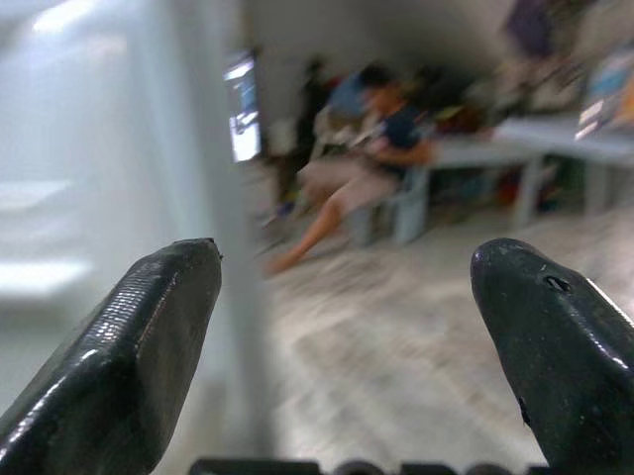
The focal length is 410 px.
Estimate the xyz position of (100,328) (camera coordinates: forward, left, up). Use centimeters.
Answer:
(6.1, 3.4, -1.4)

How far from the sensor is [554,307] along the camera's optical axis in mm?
71

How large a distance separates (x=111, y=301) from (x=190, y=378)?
0.026 metres

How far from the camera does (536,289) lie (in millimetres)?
77

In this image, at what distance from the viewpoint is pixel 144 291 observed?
68 millimetres

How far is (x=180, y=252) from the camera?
0.083 meters

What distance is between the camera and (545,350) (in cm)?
7.0

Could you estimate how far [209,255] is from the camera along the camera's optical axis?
3.76 inches

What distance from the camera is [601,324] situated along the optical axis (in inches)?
2.48

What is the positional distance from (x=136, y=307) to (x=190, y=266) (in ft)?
0.058

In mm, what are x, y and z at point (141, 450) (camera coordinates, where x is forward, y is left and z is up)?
(63, 29, -34)

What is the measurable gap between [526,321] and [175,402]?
0.067 m

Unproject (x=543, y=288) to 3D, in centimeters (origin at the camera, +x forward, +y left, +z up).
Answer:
(7.5, -4.2, -1.0)

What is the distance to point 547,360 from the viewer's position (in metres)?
0.069

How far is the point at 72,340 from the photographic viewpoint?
0.200 ft

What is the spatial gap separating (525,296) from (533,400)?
0.019 meters

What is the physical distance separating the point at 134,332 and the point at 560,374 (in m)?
0.069

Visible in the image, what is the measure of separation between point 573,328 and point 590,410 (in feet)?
0.040
